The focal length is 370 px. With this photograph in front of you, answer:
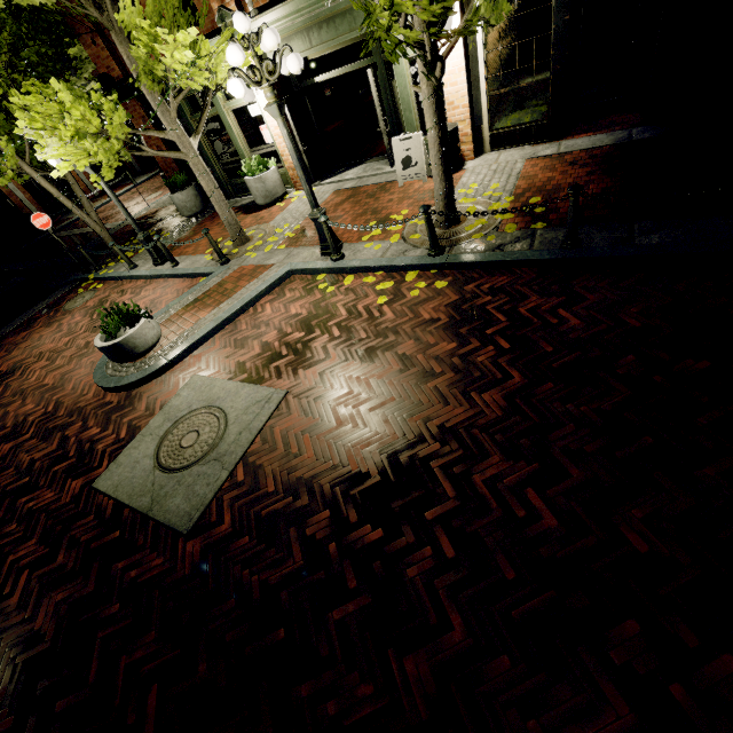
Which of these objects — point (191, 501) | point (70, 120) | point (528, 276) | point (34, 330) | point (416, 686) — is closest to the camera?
point (416, 686)

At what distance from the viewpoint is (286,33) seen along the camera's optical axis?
28.3ft

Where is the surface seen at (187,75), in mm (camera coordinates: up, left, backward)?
(4927, 3030, -6195)

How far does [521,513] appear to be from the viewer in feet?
10.1

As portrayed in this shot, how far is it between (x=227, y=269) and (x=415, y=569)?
7.70 meters

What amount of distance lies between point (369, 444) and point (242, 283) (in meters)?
5.31

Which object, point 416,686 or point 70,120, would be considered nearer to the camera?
point 416,686

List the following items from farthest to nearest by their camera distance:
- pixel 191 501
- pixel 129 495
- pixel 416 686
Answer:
1. pixel 129 495
2. pixel 191 501
3. pixel 416 686

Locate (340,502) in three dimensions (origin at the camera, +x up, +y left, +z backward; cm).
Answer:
(-136, 26, -367)

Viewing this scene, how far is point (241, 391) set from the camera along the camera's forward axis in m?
5.39

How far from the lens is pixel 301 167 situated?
6.40m

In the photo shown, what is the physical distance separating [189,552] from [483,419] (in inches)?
132

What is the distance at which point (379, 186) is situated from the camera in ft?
31.2

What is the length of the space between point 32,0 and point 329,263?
233 inches

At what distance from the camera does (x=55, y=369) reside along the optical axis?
7.89 meters

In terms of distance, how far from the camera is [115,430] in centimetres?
568

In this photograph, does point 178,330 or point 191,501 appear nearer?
point 191,501

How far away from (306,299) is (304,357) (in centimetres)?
166

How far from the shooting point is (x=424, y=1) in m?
3.27

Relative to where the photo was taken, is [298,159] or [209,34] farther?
[209,34]

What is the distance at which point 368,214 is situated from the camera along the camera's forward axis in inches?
330

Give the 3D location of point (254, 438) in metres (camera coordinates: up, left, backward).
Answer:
(-0.90, 1.41, -4.63)

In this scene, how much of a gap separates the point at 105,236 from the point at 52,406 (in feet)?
24.8
